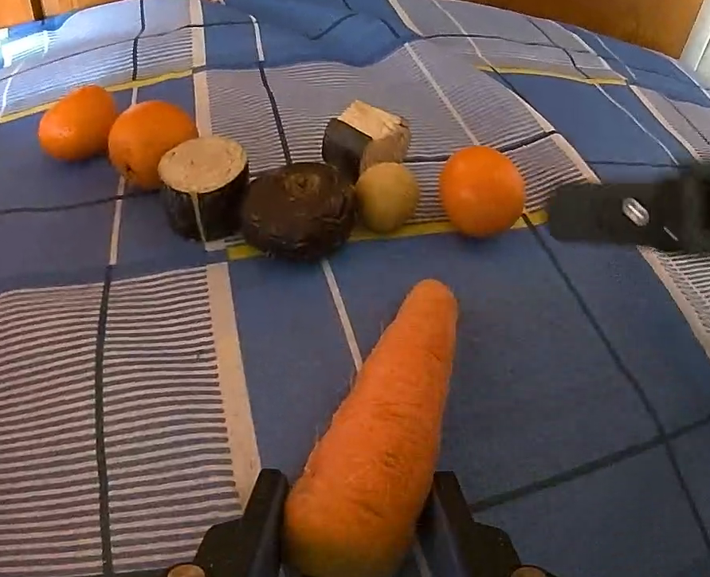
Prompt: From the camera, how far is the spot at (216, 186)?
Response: 17 centimetres

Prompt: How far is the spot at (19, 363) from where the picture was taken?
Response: 13 centimetres

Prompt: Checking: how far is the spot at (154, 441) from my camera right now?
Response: 12 centimetres

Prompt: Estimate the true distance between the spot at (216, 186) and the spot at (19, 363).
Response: 9 centimetres

